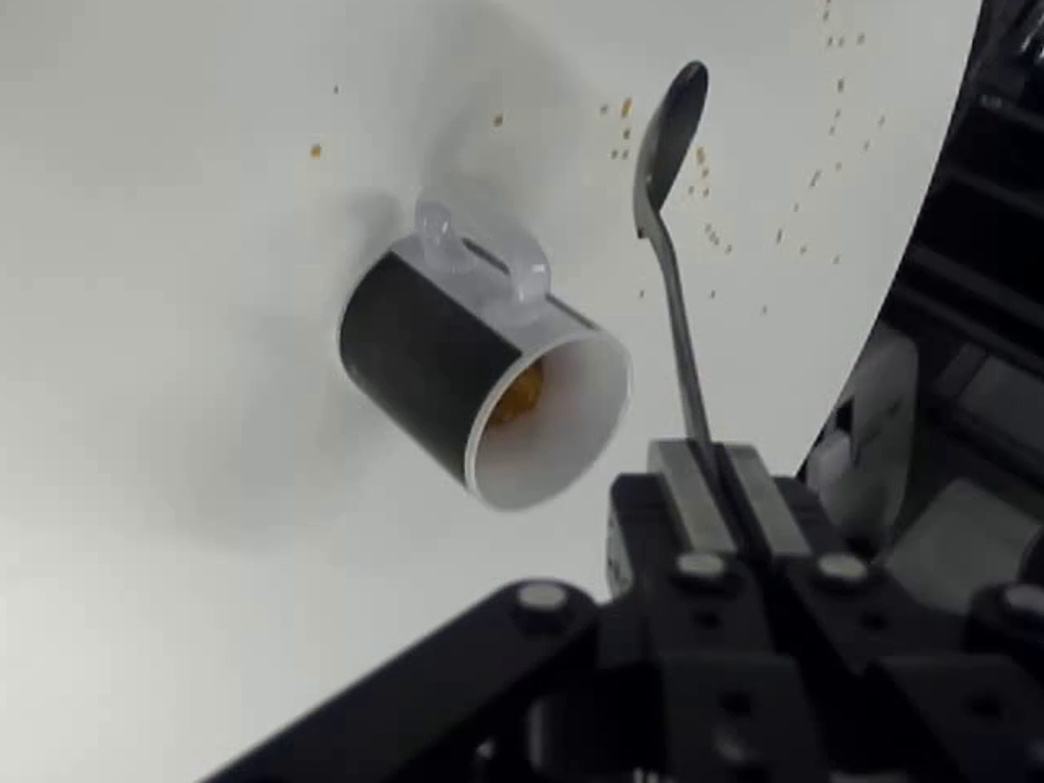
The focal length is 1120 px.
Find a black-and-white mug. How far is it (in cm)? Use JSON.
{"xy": [498, 376], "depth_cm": 42.2}
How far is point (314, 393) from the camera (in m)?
0.500
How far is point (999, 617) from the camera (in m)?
0.116
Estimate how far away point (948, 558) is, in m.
2.039
